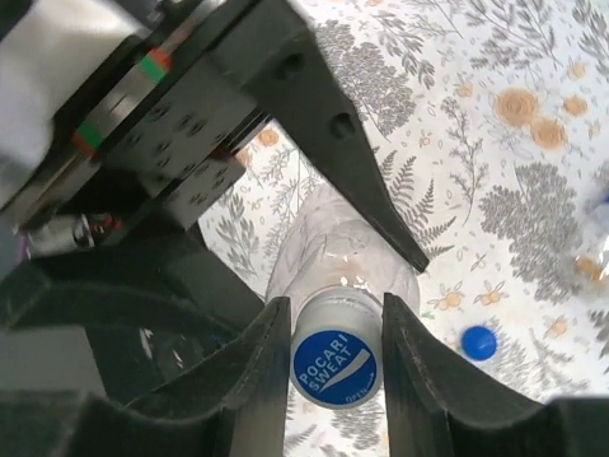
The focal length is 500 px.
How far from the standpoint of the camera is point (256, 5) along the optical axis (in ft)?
0.380

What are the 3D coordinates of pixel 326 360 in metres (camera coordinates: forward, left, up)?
(0.119, -0.005, -0.032)

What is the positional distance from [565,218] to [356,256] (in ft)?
1.160

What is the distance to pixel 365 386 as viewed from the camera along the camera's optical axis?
8.1cm

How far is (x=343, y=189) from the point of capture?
0.534 ft

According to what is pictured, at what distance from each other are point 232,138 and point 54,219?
0.068m

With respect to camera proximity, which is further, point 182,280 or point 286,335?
point 182,280

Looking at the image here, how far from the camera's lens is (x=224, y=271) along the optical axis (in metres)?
0.212

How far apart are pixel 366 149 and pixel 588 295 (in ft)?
1.166

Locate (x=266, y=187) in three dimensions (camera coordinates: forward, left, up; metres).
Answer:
(0.511, 0.038, 0.041)

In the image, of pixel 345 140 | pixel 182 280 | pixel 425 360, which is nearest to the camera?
pixel 425 360

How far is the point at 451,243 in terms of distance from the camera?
0.456 metres

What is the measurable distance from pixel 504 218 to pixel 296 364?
40.6cm

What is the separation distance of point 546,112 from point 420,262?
1.166ft

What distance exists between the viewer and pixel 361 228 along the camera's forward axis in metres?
0.193

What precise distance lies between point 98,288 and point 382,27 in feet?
1.537

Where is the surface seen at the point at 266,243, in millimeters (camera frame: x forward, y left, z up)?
(496, 37, -15)

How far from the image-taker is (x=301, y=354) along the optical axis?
9.7cm

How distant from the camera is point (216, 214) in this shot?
51.6 centimetres

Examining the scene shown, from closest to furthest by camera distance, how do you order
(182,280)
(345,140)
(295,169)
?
(345,140), (182,280), (295,169)

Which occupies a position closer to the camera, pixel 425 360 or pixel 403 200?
pixel 425 360

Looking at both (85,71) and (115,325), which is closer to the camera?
(85,71)

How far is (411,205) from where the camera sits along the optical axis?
473 millimetres
